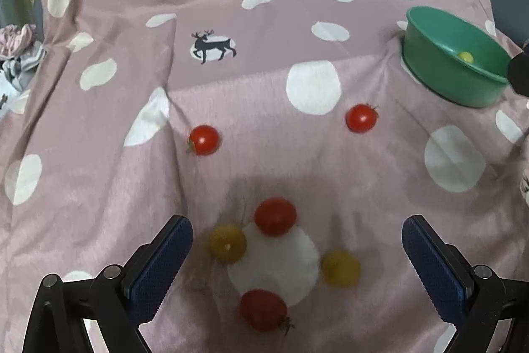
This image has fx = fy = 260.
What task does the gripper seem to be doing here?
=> It seems to be picking up small tomatoes and putting them into a bowl.
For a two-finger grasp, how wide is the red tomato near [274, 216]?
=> 3.1 centimetres wide.
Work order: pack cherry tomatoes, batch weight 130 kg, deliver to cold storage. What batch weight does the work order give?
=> 130 kg
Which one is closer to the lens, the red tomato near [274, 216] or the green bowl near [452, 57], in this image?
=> The red tomato is closest.
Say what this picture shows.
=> It shows a gripper over small red and yellow tomatoes on a spotted pink cloth, with a green bowl nearby.
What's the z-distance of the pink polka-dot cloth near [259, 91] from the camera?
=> 26.7 centimetres from the camera.
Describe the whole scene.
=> Several small red and yellow tomatoes are scattered on a dusty pink cloth with white spots and a dark deer print. A green bowl with a yellow item inside sits at the upper right. Two dark gripper fingers reach in from the lower left and right.
